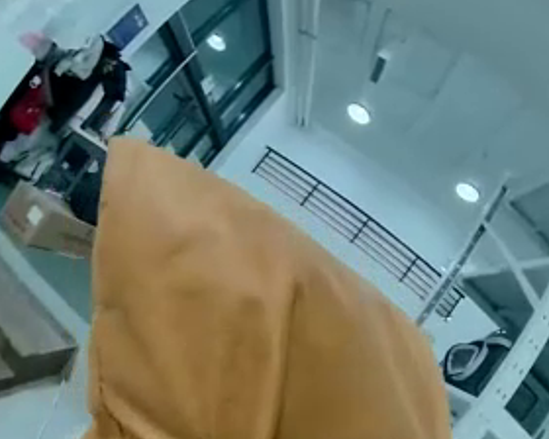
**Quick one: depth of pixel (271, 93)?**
687 centimeters

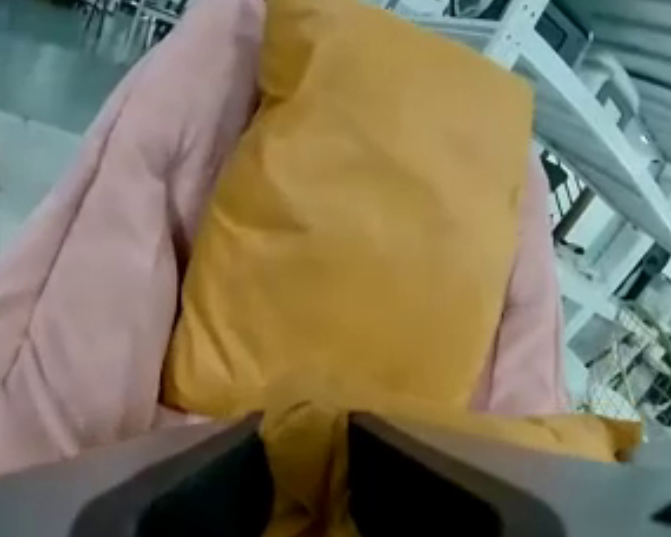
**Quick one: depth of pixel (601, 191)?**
150 centimeters

